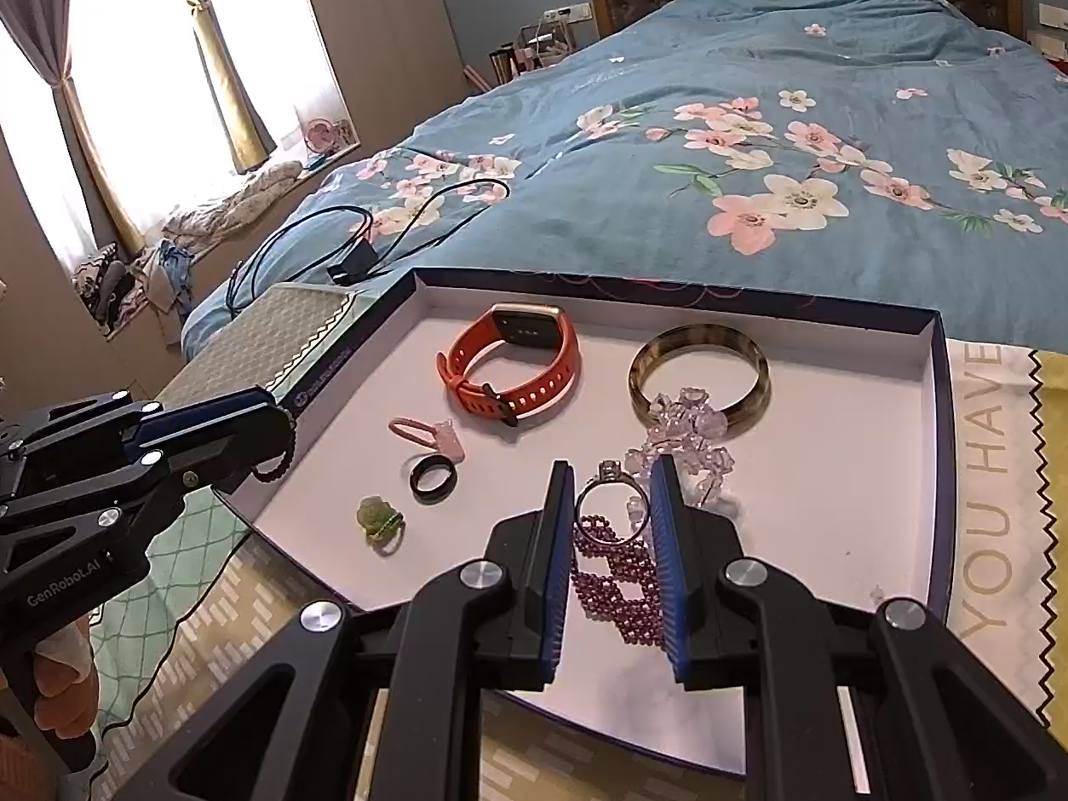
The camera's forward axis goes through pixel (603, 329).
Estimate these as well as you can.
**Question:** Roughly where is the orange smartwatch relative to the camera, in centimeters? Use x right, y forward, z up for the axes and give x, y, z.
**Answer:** (-4.4, 26.5, 1.2)

